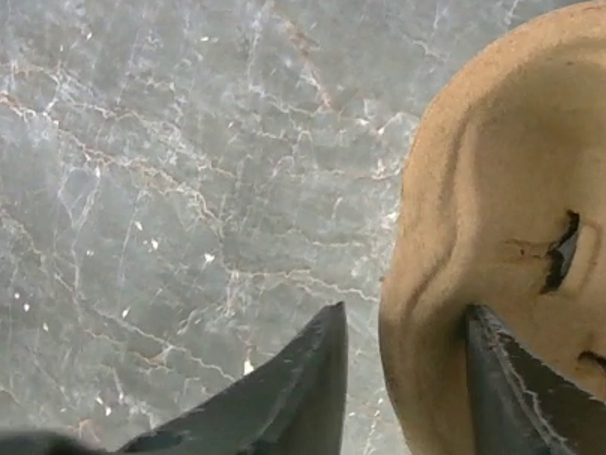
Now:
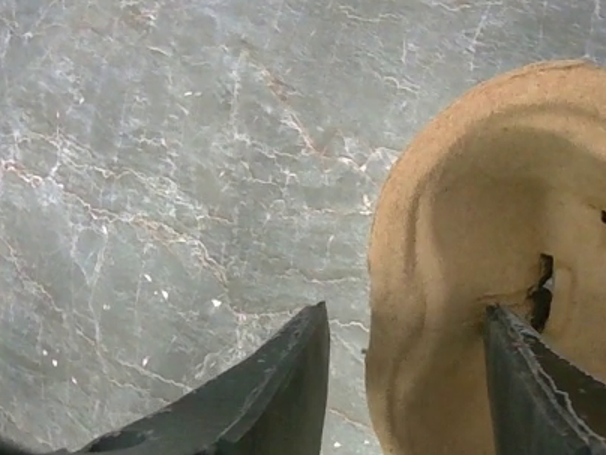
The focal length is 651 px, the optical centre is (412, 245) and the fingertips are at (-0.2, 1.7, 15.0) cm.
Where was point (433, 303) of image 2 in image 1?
[464, 236]
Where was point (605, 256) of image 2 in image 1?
out of view
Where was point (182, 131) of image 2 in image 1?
[193, 77]
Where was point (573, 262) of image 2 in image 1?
[600, 222]
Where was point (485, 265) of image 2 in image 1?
[517, 208]
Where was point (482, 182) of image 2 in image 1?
[528, 121]
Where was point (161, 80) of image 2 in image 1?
[177, 22]
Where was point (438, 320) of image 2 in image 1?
[466, 255]
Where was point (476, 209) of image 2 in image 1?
[517, 149]
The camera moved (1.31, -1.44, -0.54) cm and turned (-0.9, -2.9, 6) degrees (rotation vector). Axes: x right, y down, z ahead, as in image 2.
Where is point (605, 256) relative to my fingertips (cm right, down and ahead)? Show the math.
In image 1: out of view, so can't triangulate
Depth by eye ≈ 14.6 cm
Right of the camera = (x - centre x) * depth / focal length = (605 - 412) * 14.6 / 651 = 4.3 cm
Down from the camera = (y - centre y) * depth / focal length = (256 - 245) * 14.6 / 651 = 0.2 cm
From the fingertips = (right, down, depth) - fingertips = (4.3, 0.2, 14.6) - (-0.2, 1.7, 15.0) = (4.5, -1.5, -0.4) cm
Between the fingers? maybe
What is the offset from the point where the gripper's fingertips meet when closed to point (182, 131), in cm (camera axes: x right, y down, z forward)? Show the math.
In image 1: (193, 77)
Lens distortion: small
Without the rotation = (193, 77) rotated by (0.9, 2.9, -6) degrees = (212, 91)
Shift in y = 91 - 131 = -40 px
Pixels from centre = 91 - 245 = -154 px
Depth = (focal length * move down - pixels from centre * move ahead) / shift = (651 * (-1.44) - (-154) * (-0.54)) / (-40) = (-937.44 - 83.16) / (-40) = -1020.6 / (-40) = 25.5 cm
Right of the camera = (x - centre x) * depth / focal length = (182 - 412) * 25.5 / 651 = -9.0 cm
Down from the camera = (y - centre y) * depth / focal length = (131 - 245) * 25.5 / 651 = -4.5 cm
From the fingertips = (right, down, depth) - fingertips = (-9.0, -4.5, 25.5) - (-0.2, 1.7, 15.0) = (-8.8, -6.2, 10.5) cm
Between the fingers? no
